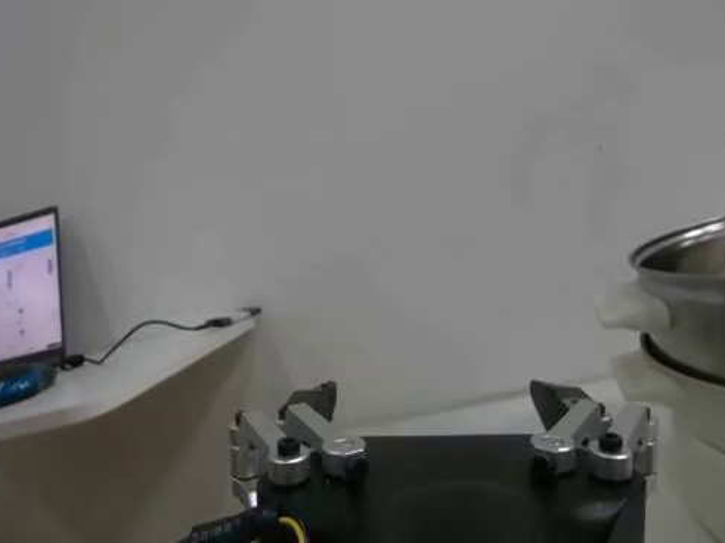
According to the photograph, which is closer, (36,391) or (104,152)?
(36,391)

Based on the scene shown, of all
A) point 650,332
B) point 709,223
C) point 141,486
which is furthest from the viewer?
point 141,486

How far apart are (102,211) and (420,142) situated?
0.523 metres

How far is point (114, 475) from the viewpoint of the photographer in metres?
0.891

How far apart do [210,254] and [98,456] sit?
43.3 cm

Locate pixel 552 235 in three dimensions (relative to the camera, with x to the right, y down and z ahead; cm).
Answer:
(27.0, -5.1, 66.3)

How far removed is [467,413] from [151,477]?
1.873 feet

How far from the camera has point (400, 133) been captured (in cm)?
69.2

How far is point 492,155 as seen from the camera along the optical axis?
0.666 meters

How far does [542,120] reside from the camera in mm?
645

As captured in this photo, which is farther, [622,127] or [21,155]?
[21,155]

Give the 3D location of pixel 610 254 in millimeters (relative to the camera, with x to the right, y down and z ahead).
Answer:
(348, -24, 649)

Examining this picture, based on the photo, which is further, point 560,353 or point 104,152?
point 104,152

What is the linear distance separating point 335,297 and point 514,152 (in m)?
0.336

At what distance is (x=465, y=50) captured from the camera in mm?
656

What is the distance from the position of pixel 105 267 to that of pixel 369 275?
1.449ft

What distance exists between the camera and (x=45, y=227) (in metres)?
0.823

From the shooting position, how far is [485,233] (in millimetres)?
683

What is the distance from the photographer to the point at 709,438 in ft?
1.006

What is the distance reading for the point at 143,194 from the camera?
0.797m

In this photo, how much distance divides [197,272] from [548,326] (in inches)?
21.55

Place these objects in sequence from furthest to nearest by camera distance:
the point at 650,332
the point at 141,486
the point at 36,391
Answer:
1. the point at 141,486
2. the point at 36,391
3. the point at 650,332

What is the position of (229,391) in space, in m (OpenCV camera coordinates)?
(-0.214, 0.196, 0.813)
